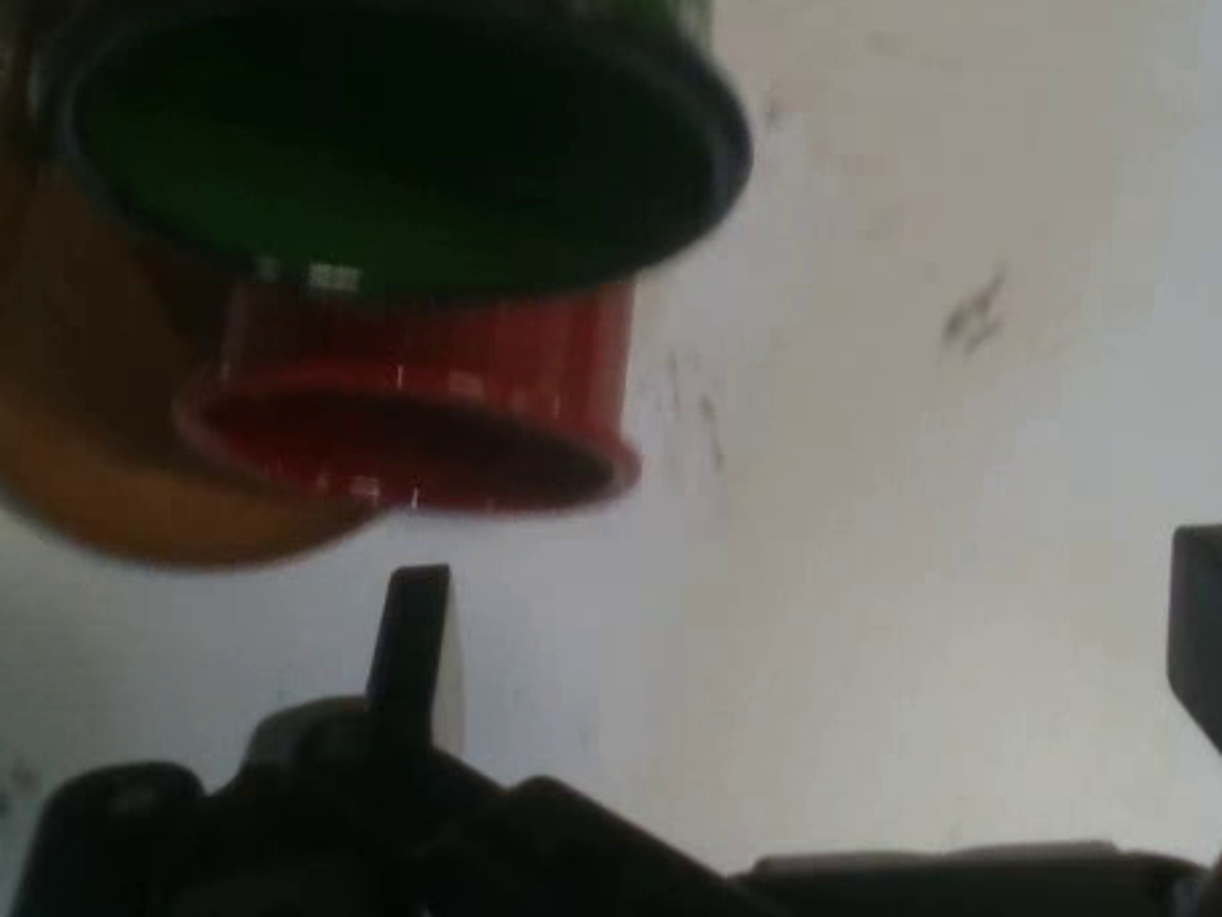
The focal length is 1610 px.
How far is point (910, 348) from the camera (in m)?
0.42
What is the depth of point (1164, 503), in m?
0.41
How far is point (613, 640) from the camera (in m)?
0.40
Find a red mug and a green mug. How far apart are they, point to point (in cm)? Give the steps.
Red mug: pixel (434, 372), depth ~ 28.7 cm
Green mug: pixel (356, 105), depth ~ 23.7 cm
Offset across the image ~ 4.2 cm
Depth offset = 28.7 - 23.7 = 5.0 cm
Total distance = sqrt(offset across the image**2 + depth offset**2) = sqrt(4.2**2 + 5.0**2) = 6.5 cm
